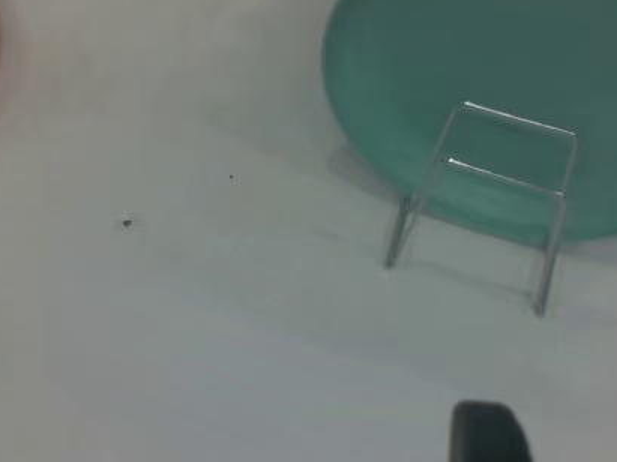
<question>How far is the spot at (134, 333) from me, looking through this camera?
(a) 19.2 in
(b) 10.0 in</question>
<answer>a</answer>
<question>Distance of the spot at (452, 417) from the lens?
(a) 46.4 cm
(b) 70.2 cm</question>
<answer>a</answer>
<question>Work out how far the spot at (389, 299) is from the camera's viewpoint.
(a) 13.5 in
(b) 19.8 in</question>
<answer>b</answer>
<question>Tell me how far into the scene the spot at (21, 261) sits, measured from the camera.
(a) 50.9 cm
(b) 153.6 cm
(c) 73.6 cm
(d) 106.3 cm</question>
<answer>a</answer>
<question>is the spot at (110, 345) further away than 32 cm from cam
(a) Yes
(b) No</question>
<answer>a</answer>
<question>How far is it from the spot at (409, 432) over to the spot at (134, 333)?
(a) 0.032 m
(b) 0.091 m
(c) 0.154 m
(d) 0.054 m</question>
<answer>c</answer>
